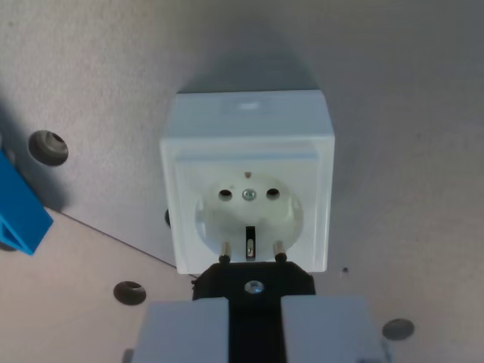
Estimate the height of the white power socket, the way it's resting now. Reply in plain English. The white power socket stands 48 mm high.
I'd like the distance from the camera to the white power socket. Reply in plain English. The z-distance from the camera to the white power socket is 160 mm.
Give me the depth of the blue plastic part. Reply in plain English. The blue plastic part lies at roughly 205 mm from the camera.
